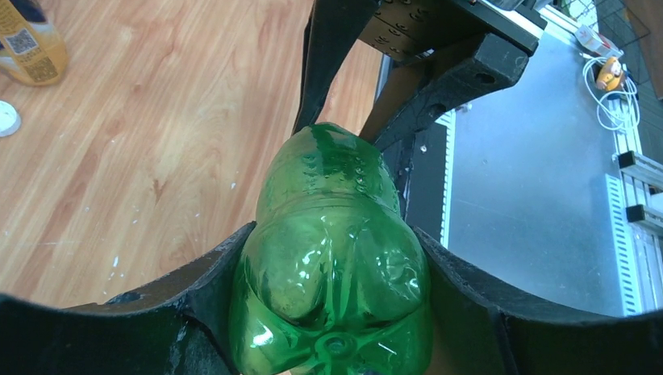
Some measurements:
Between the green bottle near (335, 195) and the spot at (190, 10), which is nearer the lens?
The green bottle near (335, 195)
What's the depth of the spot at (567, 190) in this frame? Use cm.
56.4 cm
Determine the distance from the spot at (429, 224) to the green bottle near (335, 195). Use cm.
36.0 cm
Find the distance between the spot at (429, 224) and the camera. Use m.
0.440 m
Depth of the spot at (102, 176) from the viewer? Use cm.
32.3 cm
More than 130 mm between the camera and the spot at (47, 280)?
Yes
